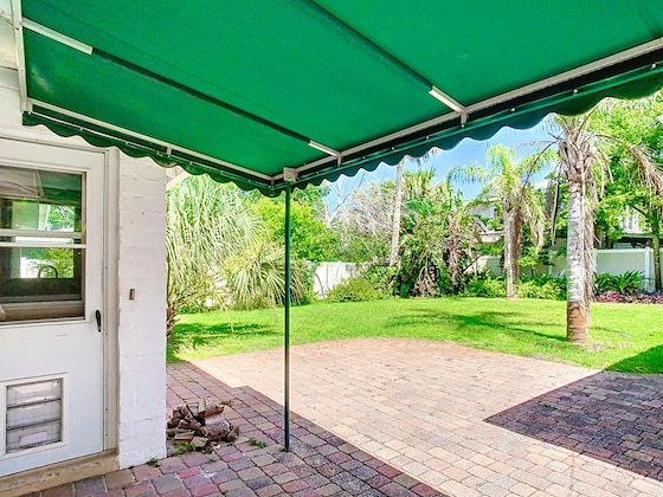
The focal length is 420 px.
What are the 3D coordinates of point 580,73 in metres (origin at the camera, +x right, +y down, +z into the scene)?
(1.05, -0.73, 1.75)

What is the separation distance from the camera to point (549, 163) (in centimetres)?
1025

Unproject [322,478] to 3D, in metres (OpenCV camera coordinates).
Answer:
(-0.06, 1.68, 2.98)

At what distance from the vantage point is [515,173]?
13300 millimetres

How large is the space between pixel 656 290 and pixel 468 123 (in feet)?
54.2

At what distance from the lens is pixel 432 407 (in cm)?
445

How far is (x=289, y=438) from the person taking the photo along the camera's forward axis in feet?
11.7

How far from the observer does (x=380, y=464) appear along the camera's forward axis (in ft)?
10.5

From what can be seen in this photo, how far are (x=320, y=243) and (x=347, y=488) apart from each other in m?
13.6

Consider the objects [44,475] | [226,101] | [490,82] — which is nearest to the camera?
[490,82]

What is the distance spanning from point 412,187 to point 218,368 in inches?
584

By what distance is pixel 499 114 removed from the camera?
2.03 m

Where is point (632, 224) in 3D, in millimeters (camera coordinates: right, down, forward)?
(12783, -1022, 17407)

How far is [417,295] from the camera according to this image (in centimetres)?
1714

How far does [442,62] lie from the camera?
1.81 m

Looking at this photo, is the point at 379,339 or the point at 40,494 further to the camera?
the point at 379,339

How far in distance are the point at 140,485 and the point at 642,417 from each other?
466 cm

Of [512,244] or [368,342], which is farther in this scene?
[512,244]

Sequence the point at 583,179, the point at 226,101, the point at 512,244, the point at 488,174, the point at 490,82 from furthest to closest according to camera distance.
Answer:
the point at 488,174 > the point at 512,244 > the point at 583,179 > the point at 226,101 > the point at 490,82

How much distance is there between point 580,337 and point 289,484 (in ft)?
22.3

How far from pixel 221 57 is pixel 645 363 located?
733cm

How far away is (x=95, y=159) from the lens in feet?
10.3

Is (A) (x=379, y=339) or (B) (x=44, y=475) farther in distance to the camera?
(A) (x=379, y=339)
